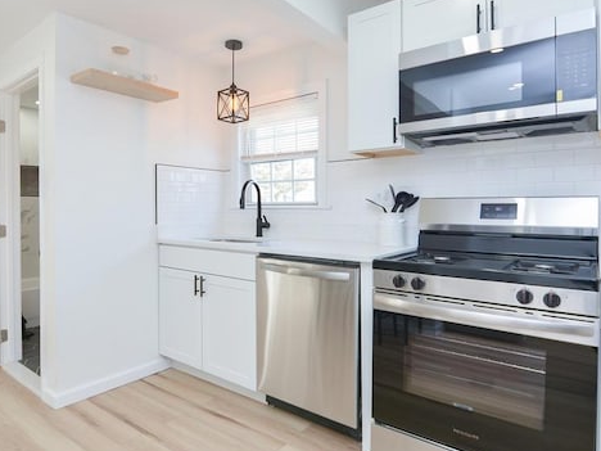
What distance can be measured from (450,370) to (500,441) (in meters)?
0.29

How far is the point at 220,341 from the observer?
8.77 ft

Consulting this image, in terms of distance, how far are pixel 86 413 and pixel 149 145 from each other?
181 centimetres

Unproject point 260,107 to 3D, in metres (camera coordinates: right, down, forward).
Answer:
(-0.34, -0.98, 3.33)

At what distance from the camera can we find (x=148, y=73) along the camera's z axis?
285 cm

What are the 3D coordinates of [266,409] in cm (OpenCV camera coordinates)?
(-21, 112, 253)

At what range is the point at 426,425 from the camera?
186cm

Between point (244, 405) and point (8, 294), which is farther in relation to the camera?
point (8, 294)

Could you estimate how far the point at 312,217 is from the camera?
3.07 meters

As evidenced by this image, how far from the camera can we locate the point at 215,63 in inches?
132

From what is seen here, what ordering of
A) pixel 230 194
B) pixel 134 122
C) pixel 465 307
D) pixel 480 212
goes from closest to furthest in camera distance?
pixel 465 307
pixel 480 212
pixel 134 122
pixel 230 194

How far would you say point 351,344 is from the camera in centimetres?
209

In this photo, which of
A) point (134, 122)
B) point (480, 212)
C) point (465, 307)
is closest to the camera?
point (465, 307)

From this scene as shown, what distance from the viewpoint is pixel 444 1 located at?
2.10 metres

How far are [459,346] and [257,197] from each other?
2.00 metres

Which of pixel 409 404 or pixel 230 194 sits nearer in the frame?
pixel 409 404

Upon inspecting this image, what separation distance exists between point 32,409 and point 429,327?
238 cm

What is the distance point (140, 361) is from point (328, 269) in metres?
1.69

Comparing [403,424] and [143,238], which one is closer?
[403,424]

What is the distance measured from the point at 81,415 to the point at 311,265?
165cm

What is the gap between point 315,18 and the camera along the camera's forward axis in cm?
225

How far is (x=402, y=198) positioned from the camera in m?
2.58

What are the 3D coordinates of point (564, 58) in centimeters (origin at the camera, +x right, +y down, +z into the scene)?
(112, -72, 181)
